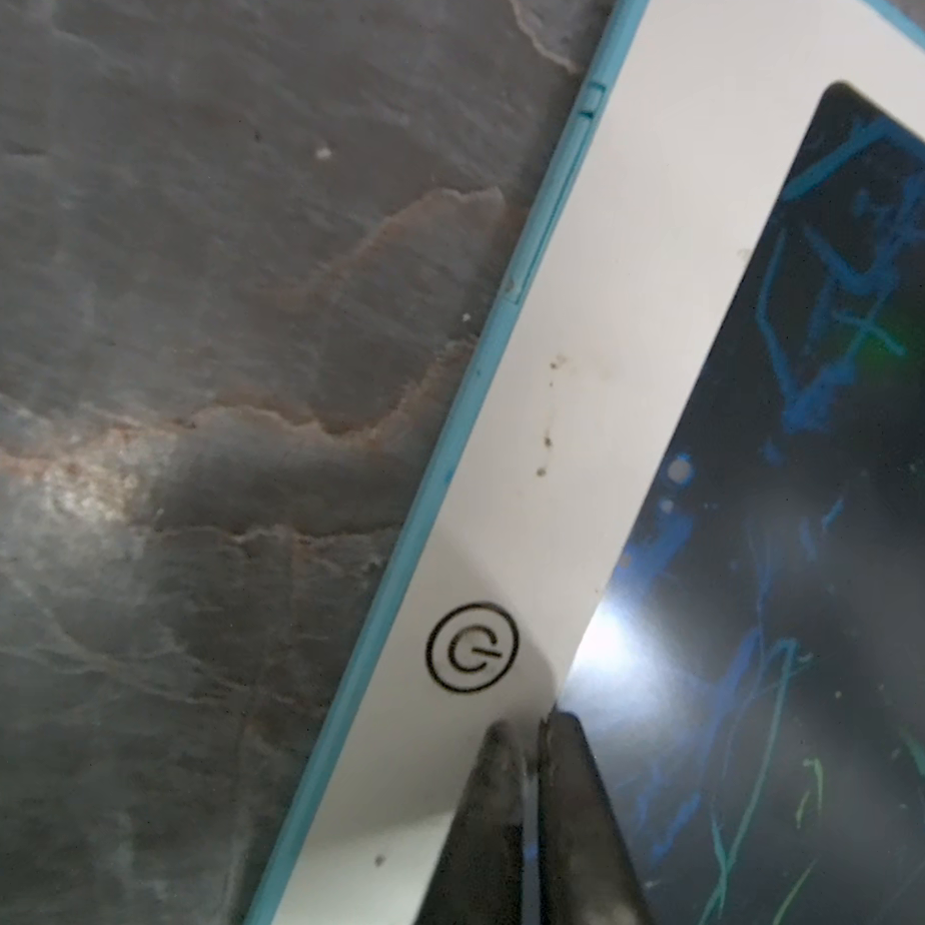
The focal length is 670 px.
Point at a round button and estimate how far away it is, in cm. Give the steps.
Location: (476, 639)
Edge pixels: (436, 683), (507, 613)
Apparent span = √((507 − 436)² + (683 − 613)²) = 100 px
Physical span ≈ 1.3 cm
Depth = focal length × physical span / apparent span = 670 × 1.3 / 100 = 8.7 cm
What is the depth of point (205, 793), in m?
0.088
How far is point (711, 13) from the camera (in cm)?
8.2
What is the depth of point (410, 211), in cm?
8.1
